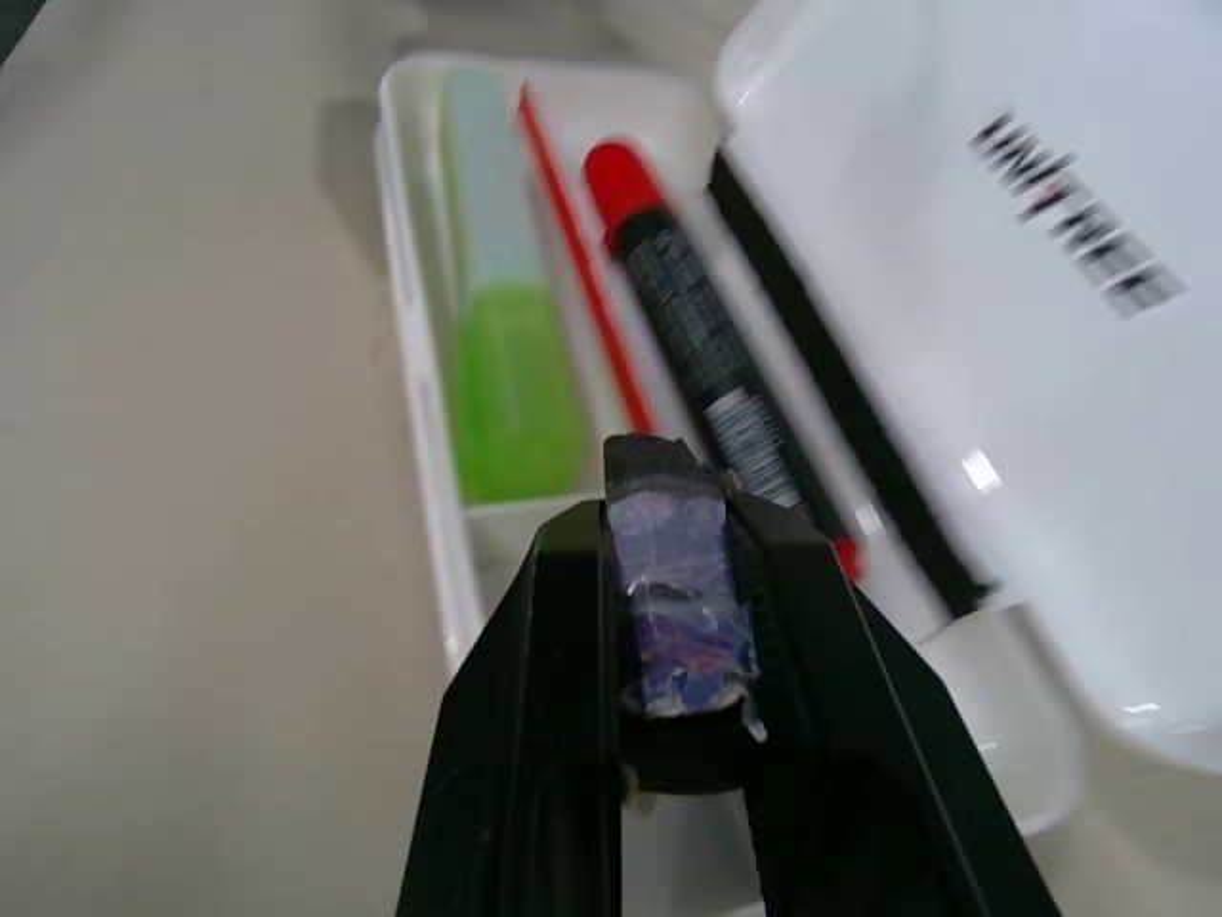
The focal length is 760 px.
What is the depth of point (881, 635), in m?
0.067
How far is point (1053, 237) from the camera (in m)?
0.153
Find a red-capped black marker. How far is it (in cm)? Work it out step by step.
Position in the image: (745, 430)
Endpoints: (680, 387), (745, 352)
Span in the image = sqrt((745 - 680)**2 + (387 - 352)**2) = 74 px
Physical span ~ 1.7 cm
Depth = focal length * physical span / span in the image = 760 * 1.7 / 74 = 17.5 cm
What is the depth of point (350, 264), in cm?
18.9
